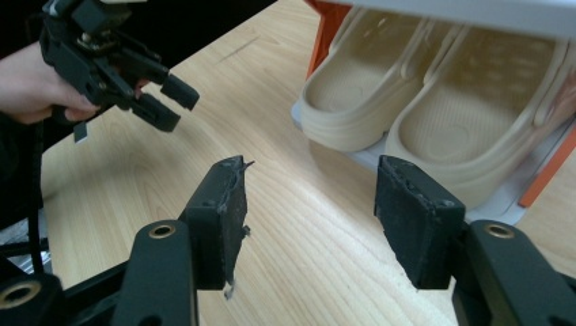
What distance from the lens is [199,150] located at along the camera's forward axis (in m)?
0.366

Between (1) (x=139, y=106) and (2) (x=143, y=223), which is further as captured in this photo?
(2) (x=143, y=223)

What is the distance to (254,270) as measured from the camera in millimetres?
254

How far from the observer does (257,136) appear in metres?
0.353

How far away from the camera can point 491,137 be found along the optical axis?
0.721ft

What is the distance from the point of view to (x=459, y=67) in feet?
0.790

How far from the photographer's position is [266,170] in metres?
0.317

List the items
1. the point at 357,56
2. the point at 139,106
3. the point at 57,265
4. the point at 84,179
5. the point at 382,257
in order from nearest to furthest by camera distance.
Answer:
the point at 382,257 → the point at 139,106 → the point at 357,56 → the point at 57,265 → the point at 84,179

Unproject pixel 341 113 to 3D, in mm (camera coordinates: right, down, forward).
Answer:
(47, -43, 250)

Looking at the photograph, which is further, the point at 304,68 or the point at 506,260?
the point at 304,68

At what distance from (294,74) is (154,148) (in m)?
0.214

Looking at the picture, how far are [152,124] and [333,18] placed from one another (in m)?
0.213

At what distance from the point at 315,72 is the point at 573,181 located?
229mm

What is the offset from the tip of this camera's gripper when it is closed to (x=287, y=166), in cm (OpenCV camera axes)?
(-0.8, -0.5, 20.1)

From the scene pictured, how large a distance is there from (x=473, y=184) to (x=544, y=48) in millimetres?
117

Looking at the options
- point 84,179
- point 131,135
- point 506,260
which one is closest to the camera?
point 506,260

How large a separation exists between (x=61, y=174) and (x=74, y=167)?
0.018 m

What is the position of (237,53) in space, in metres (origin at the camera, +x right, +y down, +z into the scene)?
(-0.081, -0.180, 0.481)

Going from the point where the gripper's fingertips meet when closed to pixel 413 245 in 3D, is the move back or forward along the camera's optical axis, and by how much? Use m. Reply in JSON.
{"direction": "back", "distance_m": 0.031}

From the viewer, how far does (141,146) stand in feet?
1.322

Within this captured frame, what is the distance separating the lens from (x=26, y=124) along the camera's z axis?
31.0 centimetres

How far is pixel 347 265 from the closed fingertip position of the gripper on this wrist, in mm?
149

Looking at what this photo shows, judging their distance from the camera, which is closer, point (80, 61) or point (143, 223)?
point (80, 61)

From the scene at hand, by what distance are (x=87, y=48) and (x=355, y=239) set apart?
28.4 centimetres

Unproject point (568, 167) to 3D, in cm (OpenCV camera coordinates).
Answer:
(22.8, 0.3, 23.7)

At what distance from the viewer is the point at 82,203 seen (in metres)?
0.365

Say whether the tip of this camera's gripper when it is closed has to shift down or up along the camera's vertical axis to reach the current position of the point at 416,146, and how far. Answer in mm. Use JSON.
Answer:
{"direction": "up", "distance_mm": 22}
